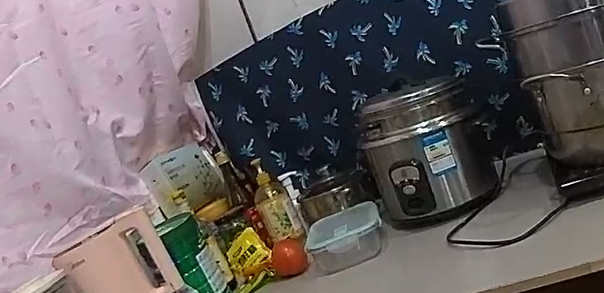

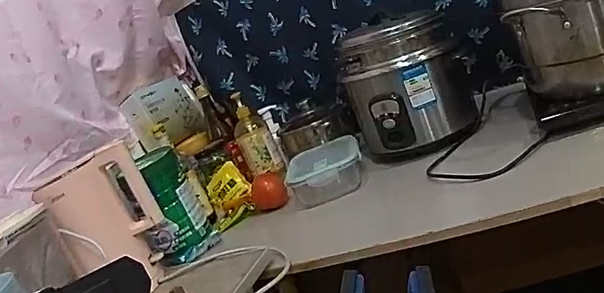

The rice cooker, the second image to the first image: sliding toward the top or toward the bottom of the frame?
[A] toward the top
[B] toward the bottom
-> [B] toward the bottom
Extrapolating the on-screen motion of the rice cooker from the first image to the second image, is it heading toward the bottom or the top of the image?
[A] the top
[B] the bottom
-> [A] the top
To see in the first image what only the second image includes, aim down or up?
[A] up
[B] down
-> [B] down
